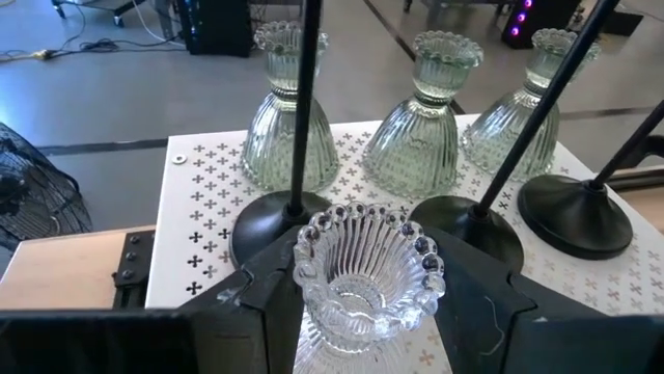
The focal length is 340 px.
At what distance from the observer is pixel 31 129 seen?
5.791 feet

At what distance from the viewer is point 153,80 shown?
2198 mm

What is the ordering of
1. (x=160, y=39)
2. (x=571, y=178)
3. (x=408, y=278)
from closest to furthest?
(x=408, y=278)
(x=571, y=178)
(x=160, y=39)

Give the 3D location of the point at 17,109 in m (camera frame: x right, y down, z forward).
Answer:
(-1.782, -0.449, 1.870)

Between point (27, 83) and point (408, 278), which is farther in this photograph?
point (27, 83)

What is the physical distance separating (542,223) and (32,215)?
1348mm

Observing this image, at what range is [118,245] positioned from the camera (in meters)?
0.346

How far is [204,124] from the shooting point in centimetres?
192.9

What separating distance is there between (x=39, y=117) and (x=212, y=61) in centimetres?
109.0

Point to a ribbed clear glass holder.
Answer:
(364, 272)

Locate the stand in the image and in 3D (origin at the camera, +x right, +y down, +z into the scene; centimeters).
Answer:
(261,229), at (-4.0, 2.2, 18.6)

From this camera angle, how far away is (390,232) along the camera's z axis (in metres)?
0.096

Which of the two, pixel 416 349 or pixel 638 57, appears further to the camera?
pixel 638 57

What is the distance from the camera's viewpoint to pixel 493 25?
3512 mm

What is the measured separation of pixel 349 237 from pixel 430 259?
0.023m

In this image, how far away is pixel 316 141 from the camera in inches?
8.48

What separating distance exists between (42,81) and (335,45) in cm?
207.4

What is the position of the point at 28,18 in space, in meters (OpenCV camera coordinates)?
(-2.404, -1.347, 2.623)

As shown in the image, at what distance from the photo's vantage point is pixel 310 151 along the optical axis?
21.3 cm
